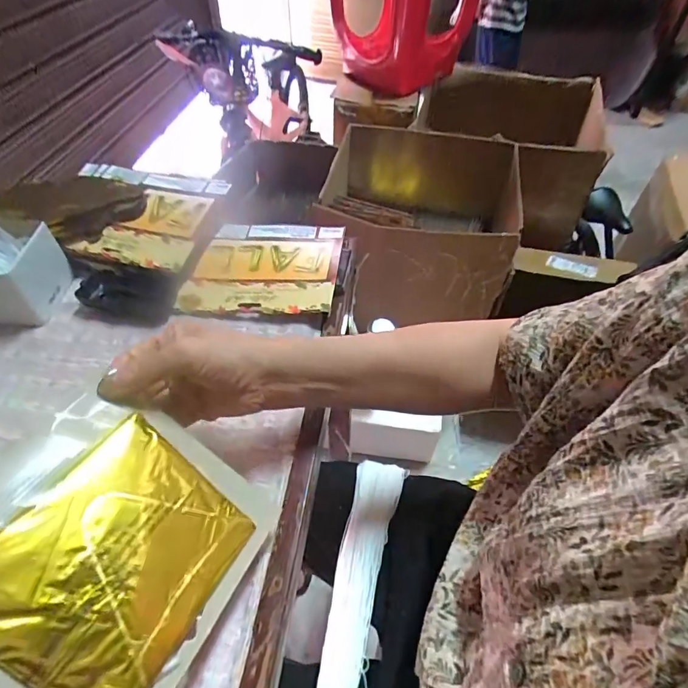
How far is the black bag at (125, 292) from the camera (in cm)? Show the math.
Edge pixels: (80, 281), (172, 302)
True span ≈ 11.2 cm
Span in pixels = √((172 - 80)² + (302 - 281)²) = 94 px
Focal length ≈ 440 px
Distance from the camera = focal length × true span / span in pixels = 440 × 11.2 / 94 = 52.4 cm
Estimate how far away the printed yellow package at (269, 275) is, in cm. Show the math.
Edge pixels: (179, 289), (334, 288)
True span ≈ 19.4 cm
Span in pixels = √((334 - 179)² + (289 - 288)²) = 155 px
Distance from the camera = focal length × true span / span in pixels = 440 × 19.4 / 155 = 55.1 cm
